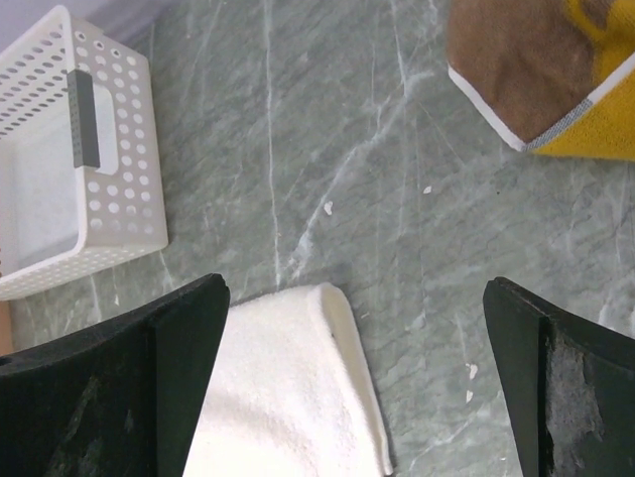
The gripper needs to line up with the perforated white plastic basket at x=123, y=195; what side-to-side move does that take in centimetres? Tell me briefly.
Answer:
Approximately 19.9 centimetres to the left.
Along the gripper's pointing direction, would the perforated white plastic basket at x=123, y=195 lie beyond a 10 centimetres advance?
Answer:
yep
